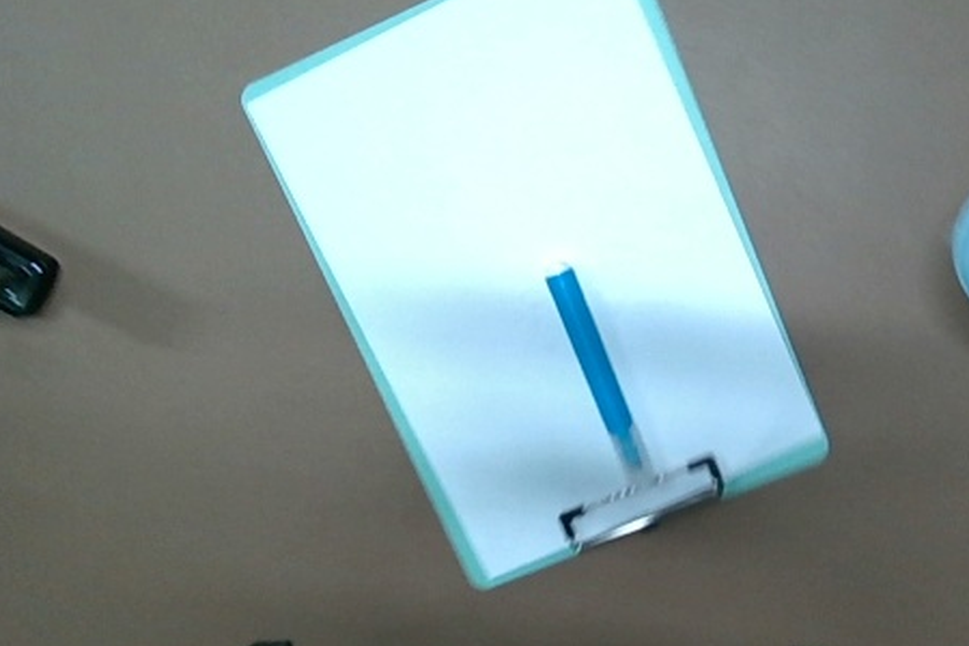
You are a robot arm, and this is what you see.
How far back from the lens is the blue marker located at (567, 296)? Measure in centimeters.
45

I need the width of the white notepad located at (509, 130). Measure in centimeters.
22

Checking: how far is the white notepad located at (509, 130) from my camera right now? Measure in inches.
17

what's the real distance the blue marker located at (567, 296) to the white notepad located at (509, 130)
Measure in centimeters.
9

